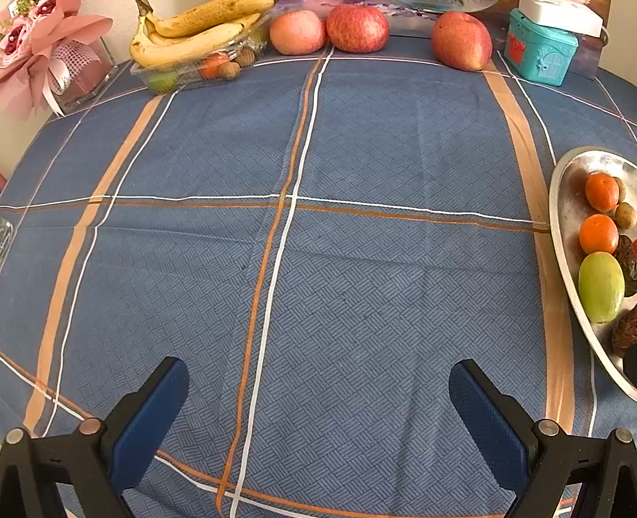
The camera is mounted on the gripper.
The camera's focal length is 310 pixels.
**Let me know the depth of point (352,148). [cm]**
26 centimeters

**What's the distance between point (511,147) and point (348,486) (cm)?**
29 centimeters

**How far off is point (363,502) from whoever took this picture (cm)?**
14 centimeters

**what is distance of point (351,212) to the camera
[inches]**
9 inches

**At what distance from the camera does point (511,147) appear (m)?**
0.23 meters

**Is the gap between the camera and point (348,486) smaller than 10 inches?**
Yep

